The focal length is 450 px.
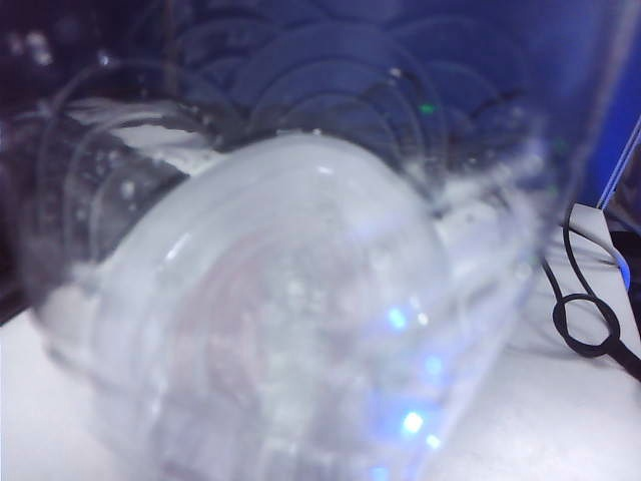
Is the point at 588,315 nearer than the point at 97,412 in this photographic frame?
No

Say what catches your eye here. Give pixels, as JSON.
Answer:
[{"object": "clear bottle", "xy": [301, 302]}]

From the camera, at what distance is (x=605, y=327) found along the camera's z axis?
251mm

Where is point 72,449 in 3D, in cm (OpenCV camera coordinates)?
(-8.6, 7.0, 15.3)

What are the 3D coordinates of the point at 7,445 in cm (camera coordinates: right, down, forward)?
(-10.7, 6.8, 15.1)

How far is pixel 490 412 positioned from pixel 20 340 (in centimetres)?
19.8

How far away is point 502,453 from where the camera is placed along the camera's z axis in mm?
181

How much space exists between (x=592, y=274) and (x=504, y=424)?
147mm

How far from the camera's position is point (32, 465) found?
5.80 inches

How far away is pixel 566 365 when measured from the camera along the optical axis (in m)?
0.226

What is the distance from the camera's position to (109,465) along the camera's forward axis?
15.1cm

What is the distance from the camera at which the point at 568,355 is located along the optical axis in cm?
23.2

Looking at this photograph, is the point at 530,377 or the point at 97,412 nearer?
the point at 97,412

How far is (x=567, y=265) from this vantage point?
0.294m

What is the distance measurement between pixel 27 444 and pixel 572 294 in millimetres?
266

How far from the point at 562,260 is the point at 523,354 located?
99mm

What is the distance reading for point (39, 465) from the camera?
0.484ft

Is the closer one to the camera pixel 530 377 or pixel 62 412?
pixel 62 412
